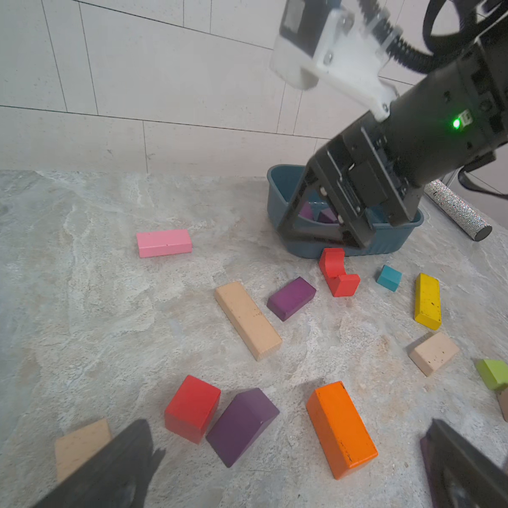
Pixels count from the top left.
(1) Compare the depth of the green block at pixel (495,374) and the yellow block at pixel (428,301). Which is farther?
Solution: yellow block
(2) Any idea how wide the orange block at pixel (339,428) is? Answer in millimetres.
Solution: 38
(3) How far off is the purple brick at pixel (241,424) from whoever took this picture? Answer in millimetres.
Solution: 212
